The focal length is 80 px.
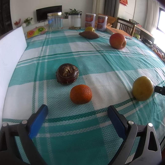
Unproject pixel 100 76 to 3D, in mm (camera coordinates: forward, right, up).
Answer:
(162, 37, 13)

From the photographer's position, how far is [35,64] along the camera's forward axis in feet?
0.56

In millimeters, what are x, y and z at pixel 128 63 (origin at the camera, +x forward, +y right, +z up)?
(215, 148, 61)

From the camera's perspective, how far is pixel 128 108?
0.12 m

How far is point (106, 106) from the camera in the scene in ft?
0.39

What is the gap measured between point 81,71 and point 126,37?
52.1 centimetres

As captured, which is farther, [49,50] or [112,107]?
[49,50]

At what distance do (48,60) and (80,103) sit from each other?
0.474 ft

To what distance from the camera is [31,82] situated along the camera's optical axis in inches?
5.35

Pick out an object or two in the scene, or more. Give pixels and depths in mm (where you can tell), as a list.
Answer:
- small orange (81, 94): 102 mm
- yellow pear (142, 88): 110 mm
- yellow-green fruit (89, 29): 308 mm
- red apple (117, 41): 232 mm
- green checked tablecloth (72, 57): 198 mm
- dark brown water chestnut (67, 74)

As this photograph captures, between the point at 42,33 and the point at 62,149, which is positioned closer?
the point at 62,149

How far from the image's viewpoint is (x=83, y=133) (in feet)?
0.30

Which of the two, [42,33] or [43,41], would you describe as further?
[42,33]

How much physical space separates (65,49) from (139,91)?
0.23 m

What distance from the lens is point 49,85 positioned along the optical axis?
13.7 cm

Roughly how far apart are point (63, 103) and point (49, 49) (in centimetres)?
18.9

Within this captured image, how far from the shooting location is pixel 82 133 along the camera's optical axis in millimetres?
91

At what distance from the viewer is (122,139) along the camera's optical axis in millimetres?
84
